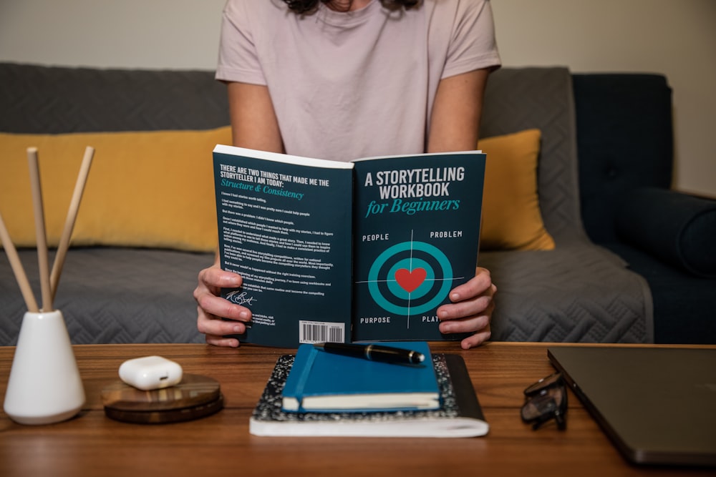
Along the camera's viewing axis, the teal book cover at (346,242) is 112.4 cm out.
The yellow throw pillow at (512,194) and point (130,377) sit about 124.9 cm from each other.
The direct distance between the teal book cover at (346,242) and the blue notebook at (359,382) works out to 19.5 cm.
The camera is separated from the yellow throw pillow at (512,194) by 210.1 cm.
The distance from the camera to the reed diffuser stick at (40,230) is 94.0 cm.
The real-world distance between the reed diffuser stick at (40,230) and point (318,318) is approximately 33.3 cm.
